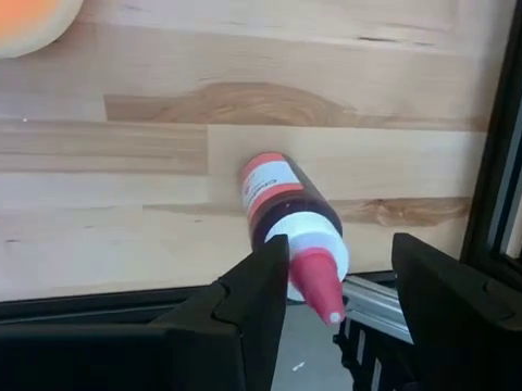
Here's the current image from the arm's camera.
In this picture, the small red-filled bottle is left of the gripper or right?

Left.

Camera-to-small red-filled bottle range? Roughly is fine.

13 cm.

